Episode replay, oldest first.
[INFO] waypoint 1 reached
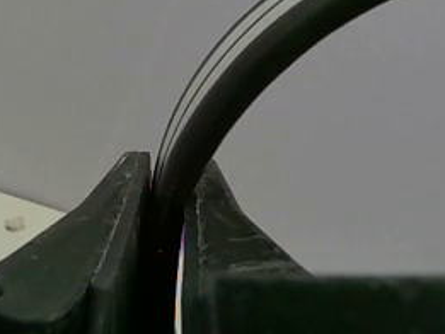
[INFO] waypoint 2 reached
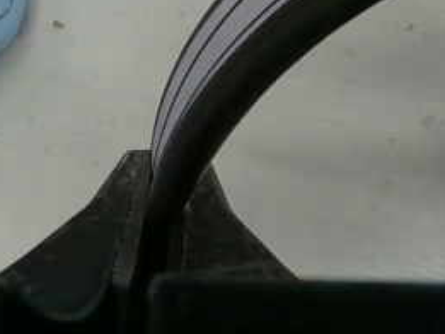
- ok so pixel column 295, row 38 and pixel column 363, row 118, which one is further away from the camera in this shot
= pixel column 363, row 118
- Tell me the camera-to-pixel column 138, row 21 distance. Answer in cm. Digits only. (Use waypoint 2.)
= 35.0
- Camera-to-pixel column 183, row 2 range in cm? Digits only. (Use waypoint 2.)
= 34.3
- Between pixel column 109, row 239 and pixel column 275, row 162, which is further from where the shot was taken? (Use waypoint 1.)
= pixel column 275, row 162
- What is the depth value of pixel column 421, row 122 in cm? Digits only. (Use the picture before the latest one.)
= 87.6
